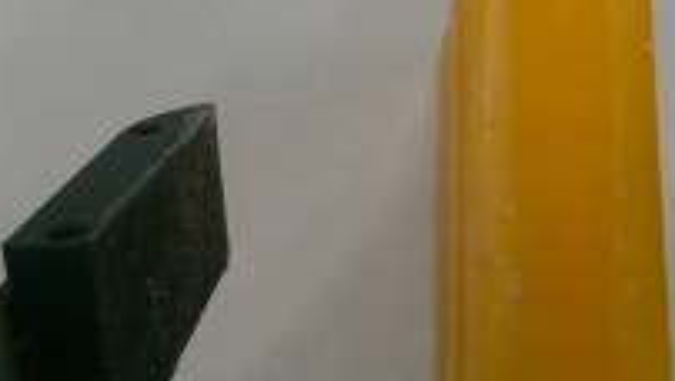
* **depth reading for the block located at x=556, y=272:** 10.1 cm
* **distance camera to point x=238, y=115:** 18.1 cm
* **measured depth of point x=643, y=299:** 10.0 cm
